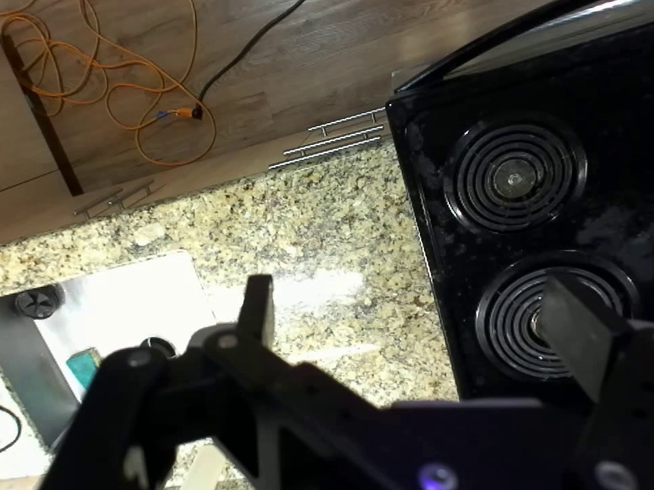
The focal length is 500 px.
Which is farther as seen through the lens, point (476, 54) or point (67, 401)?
point (67, 401)

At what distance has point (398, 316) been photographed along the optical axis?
86.7cm

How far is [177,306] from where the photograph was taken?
3.358 ft

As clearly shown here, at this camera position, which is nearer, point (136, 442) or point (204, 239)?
point (136, 442)

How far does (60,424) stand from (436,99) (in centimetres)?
108.1

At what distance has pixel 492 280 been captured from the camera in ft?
2.51

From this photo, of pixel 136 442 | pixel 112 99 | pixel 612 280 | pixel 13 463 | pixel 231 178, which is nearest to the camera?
pixel 136 442

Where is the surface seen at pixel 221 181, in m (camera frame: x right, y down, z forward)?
(-0.191, -0.116, 0.904)

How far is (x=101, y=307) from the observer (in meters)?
1.10

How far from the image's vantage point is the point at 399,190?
77.9cm

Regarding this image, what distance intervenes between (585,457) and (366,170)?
2.336 ft

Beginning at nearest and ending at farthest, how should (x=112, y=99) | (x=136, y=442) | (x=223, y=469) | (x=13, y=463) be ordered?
(x=136, y=442), (x=223, y=469), (x=13, y=463), (x=112, y=99)

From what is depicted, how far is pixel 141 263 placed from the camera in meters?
1.01

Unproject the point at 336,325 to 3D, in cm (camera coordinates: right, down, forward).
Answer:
(1.7, 14.3, 88.7)

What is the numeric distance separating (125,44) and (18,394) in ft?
3.52

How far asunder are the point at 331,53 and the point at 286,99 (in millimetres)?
191

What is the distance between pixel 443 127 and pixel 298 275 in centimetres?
34.5

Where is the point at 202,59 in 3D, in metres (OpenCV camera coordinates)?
(-0.386, -0.576, 1.543)

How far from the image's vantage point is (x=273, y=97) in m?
1.55

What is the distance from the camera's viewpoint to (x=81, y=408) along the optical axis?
9.2 cm

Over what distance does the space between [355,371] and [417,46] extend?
98.8 cm

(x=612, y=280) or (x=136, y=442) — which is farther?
(x=612, y=280)

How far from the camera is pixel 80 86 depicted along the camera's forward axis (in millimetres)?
1613
